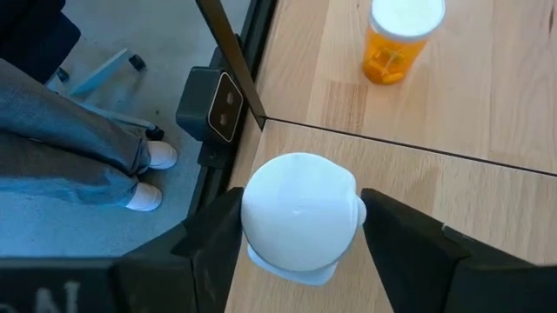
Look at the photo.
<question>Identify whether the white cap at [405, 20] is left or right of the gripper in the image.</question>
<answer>right</answer>
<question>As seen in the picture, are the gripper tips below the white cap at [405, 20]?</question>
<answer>yes</answer>
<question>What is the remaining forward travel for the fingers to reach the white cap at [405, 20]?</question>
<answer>roughly 9.8 cm</answer>
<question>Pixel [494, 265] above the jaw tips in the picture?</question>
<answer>no</answer>
